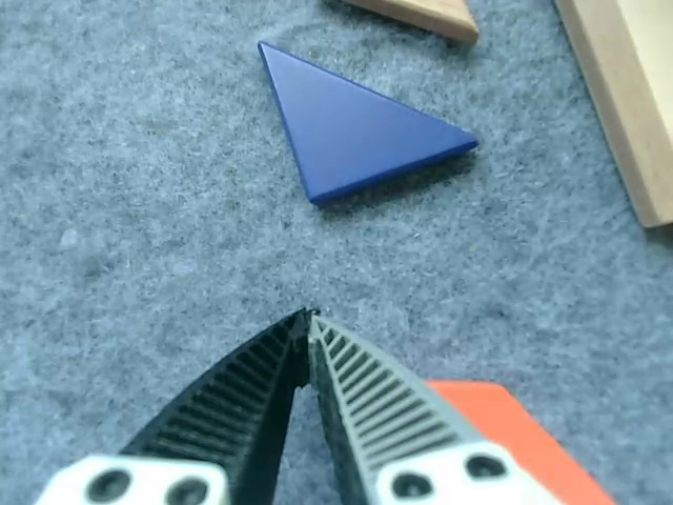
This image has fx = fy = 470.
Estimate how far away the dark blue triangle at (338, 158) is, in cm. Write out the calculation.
Actual span ≈ 3.3 cm
Opposite edges: (318, 205), (369, 89)
Span in the image = √((369 - 318)² + (205 - 89)²) = 127 px
Distance from the camera = focal length × actual span / span in the image = 470 × 3.3 / 127 = 12.2 cm
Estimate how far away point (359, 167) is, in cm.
12.4
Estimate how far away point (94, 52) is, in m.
0.145
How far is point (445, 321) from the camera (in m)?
0.128
